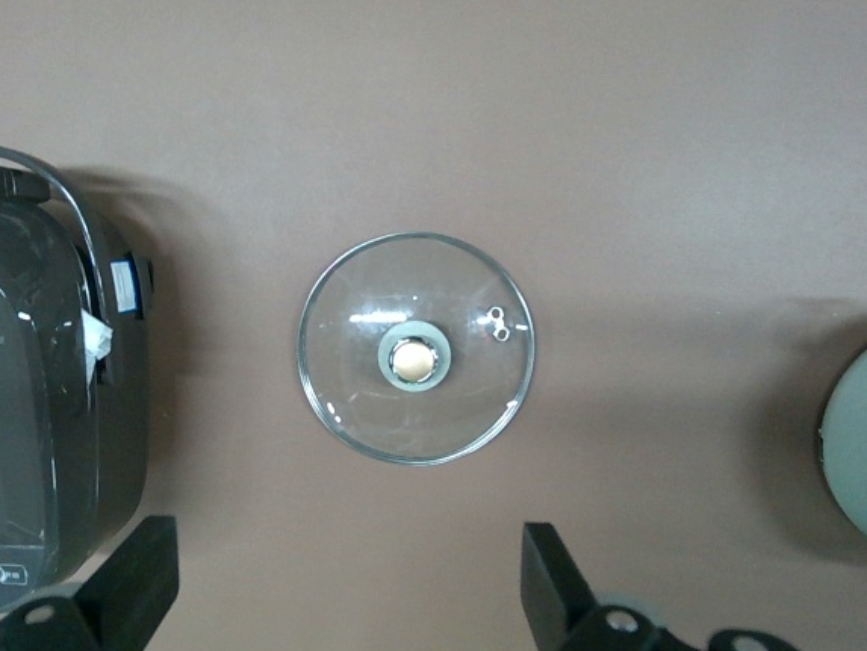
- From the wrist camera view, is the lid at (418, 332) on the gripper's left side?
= Nope
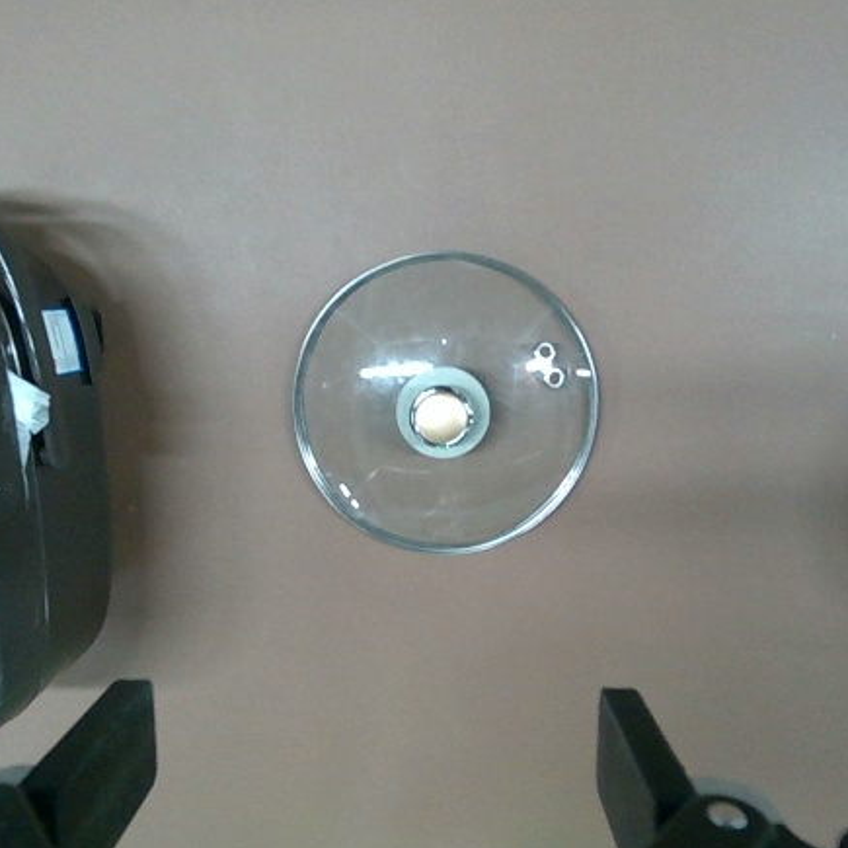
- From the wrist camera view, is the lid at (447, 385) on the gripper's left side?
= Nope
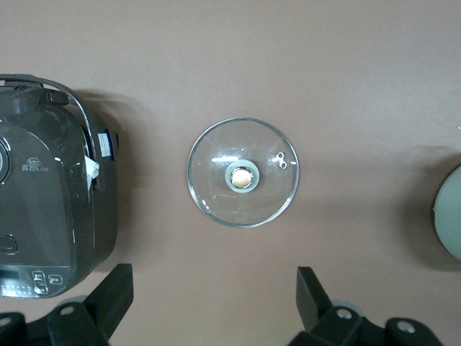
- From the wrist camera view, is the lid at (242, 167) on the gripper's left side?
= Nope
